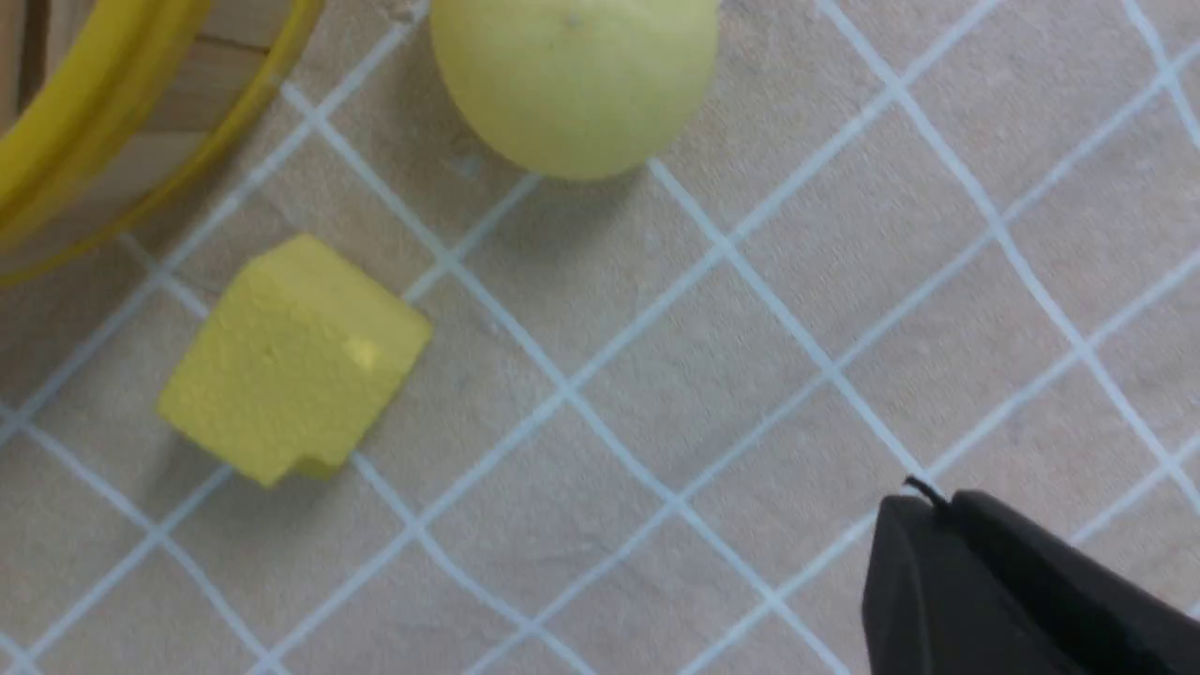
The breadth of the yellow cube seen at column 292, row 370 is about 36 millimeters.
The yellow cube seen at column 292, row 370 lies at roughly 161 millimeters from the camera.
The distance between the lens and the yellow bun seen at column 573, row 85 is 155 millimeters.
